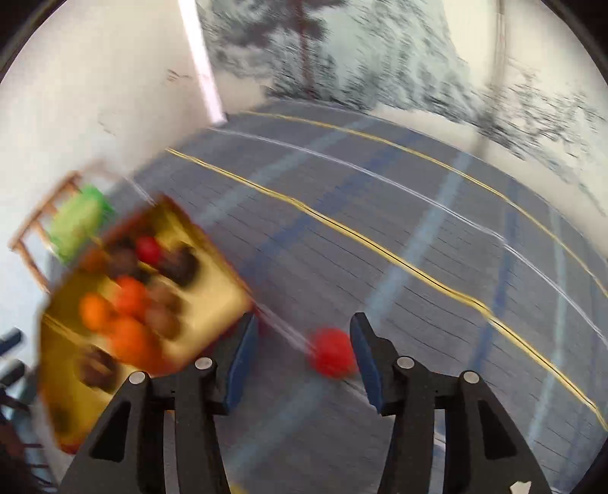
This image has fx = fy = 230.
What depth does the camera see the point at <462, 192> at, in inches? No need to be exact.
10in.

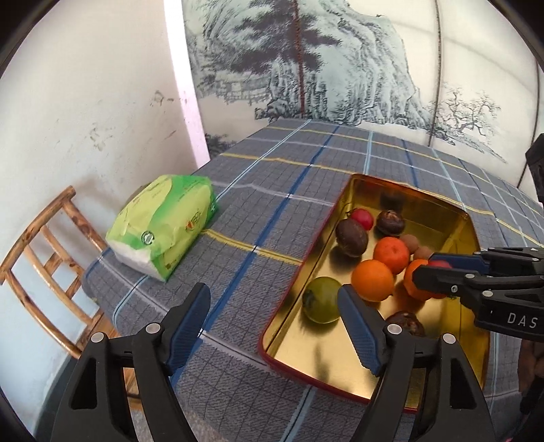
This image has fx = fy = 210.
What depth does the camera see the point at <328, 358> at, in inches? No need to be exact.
6in.

